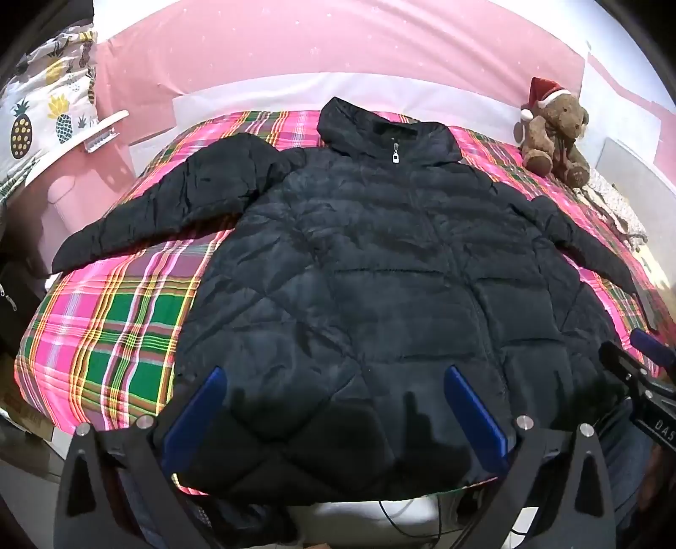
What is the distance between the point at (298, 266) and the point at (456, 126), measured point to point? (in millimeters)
approx 955 millimeters
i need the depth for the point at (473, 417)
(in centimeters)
I'd say 8 centimeters.
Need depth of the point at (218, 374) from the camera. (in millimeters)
The camera is 99 millimeters from the point at (218, 374).
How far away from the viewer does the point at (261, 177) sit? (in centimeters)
It's about 32 centimeters away.
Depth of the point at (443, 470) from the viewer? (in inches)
Around 5 inches.
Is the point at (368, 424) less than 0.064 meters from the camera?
no
